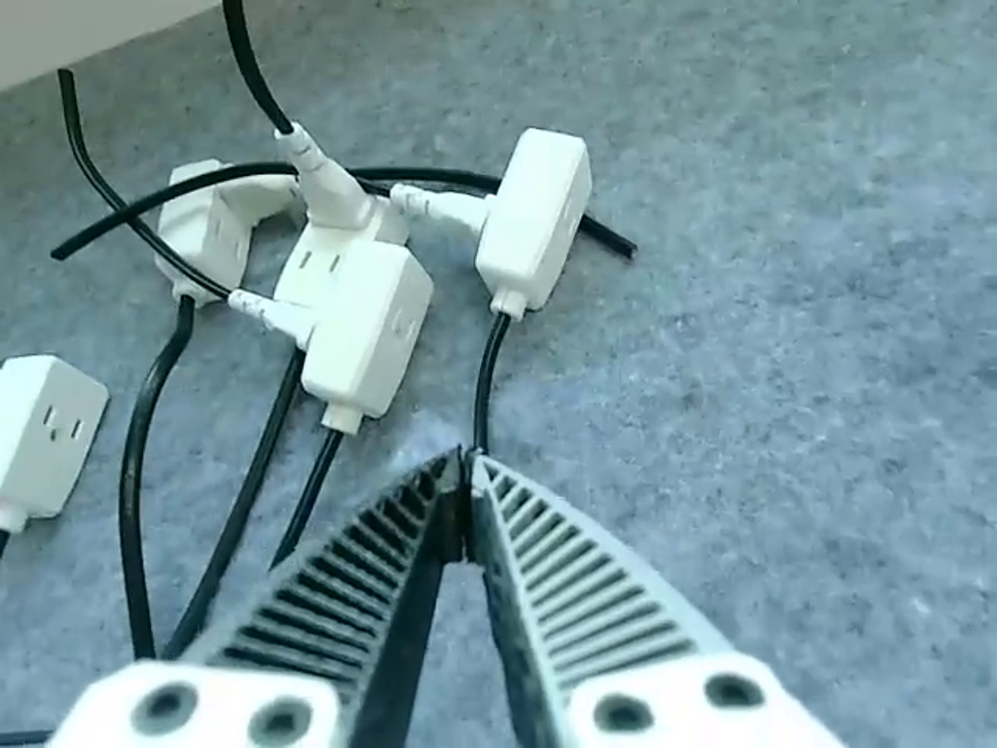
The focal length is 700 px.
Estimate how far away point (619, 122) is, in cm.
25.3
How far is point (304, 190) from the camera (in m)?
0.23
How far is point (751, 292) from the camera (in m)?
0.20
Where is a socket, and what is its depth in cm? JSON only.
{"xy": [42, 430], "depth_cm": 22.2}
